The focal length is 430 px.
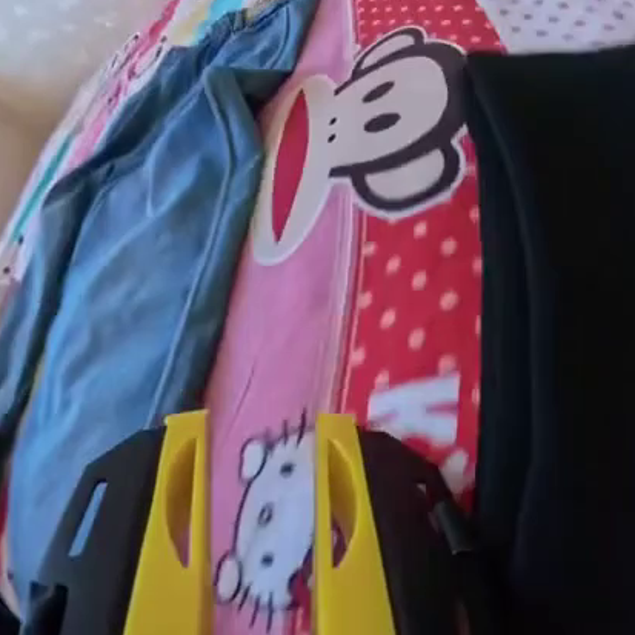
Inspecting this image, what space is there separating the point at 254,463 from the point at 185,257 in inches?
6.84

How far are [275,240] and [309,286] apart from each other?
0.167 ft

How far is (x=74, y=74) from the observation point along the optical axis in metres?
1.43

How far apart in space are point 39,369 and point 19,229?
708mm

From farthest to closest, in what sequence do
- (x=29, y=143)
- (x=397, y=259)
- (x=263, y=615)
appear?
1. (x=29, y=143)
2. (x=397, y=259)
3. (x=263, y=615)

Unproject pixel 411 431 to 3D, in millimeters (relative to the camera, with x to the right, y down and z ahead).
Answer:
(33, 37, 143)

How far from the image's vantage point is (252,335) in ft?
0.71

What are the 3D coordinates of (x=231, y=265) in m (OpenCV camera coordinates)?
(-0.050, -0.032, 0.258)

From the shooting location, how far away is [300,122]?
0.31 metres

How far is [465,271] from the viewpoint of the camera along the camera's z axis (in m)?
0.17

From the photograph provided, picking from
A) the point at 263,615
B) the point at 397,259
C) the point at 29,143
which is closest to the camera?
the point at 263,615

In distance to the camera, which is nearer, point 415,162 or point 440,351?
point 440,351

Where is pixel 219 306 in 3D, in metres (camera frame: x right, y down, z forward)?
(-0.055, -0.007, 0.241)

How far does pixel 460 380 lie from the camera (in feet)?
0.47

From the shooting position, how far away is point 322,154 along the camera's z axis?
0.27 metres

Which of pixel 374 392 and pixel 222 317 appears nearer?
pixel 374 392

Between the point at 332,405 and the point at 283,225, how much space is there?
0.409ft

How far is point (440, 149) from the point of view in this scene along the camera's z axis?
211 millimetres

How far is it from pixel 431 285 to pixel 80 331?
0.28 metres

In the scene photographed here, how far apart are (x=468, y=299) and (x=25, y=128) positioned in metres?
2.10

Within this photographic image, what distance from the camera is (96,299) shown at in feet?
1.10

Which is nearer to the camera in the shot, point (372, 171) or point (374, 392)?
point (374, 392)

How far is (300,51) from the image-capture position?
0.38 metres
